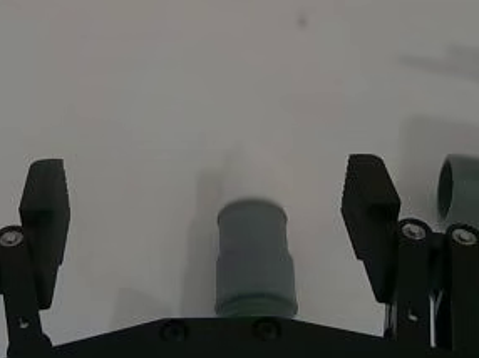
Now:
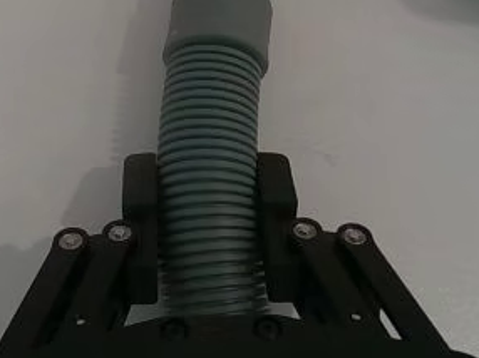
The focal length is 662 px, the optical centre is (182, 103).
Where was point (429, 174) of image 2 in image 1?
out of view
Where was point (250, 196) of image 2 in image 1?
out of view
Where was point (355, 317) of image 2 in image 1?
on the gripper
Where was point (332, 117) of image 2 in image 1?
out of view
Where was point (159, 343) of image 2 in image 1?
on the gripper
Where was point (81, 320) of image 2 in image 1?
on the gripper
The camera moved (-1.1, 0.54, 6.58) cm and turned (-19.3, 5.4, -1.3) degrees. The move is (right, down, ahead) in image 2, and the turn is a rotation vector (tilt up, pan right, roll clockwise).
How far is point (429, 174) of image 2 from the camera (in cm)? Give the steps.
In image 1: out of view, so can't triangulate
Estimated depth: about 19.3 cm
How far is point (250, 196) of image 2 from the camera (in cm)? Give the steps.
In image 1: out of view, so can't triangulate
Estimated depth: about 15.6 cm
